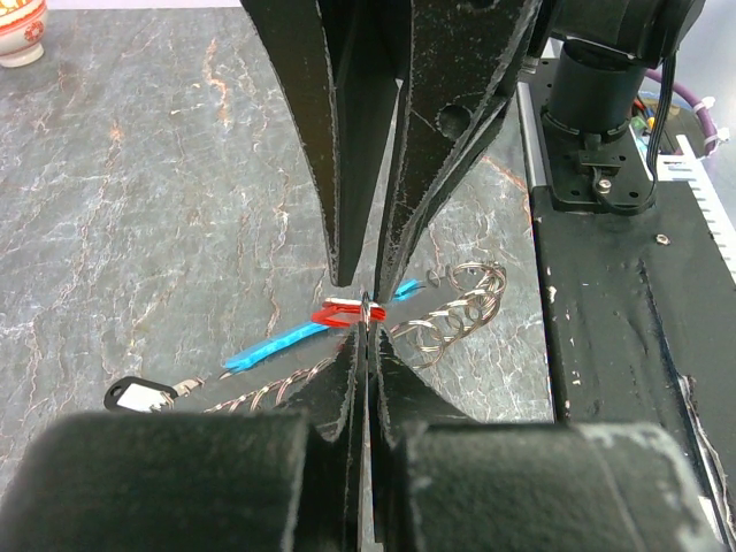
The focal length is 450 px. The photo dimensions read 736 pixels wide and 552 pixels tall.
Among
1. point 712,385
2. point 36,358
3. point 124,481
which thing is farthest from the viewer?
point 36,358

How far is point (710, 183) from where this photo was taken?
0.330m

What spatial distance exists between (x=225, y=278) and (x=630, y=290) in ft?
0.856

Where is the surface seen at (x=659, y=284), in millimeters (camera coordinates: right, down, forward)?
(177, 4, 278)

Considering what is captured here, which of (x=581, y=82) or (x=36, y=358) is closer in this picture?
(x=36, y=358)

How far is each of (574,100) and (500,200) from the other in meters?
0.094

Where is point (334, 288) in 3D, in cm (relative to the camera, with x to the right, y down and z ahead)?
(-2.7, 0.7, 29.5)

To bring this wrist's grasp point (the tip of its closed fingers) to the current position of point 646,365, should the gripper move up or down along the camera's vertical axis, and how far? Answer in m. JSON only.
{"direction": "down", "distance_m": 0.030}

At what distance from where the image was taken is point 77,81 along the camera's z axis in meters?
0.479

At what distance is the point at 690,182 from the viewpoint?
0.331 metres

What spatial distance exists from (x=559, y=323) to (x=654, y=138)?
0.153 metres

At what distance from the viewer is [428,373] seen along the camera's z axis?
0.256 metres

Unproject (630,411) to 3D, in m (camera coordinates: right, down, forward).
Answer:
(0.134, 0.070, 0.234)

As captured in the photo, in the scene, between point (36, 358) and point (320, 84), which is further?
point (36, 358)

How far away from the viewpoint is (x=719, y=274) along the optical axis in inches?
10.98

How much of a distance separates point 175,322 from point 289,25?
0.763 ft

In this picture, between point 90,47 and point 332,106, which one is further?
point 90,47

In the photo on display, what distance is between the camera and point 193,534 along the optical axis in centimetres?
2.8

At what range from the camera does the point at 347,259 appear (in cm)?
15.6

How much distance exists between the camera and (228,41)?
0.511 m

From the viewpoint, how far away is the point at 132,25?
553mm

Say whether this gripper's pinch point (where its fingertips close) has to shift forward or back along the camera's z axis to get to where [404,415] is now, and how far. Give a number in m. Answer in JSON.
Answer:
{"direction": "back", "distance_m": 0.071}

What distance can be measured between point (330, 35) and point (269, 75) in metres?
0.407

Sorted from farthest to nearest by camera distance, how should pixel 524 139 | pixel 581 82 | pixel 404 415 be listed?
pixel 524 139 > pixel 581 82 > pixel 404 415

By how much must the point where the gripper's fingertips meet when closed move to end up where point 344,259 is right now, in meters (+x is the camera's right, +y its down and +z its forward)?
(-0.009, -0.025, 0.004)

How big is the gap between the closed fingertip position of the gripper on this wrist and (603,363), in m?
0.167

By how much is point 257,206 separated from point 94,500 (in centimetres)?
33.1
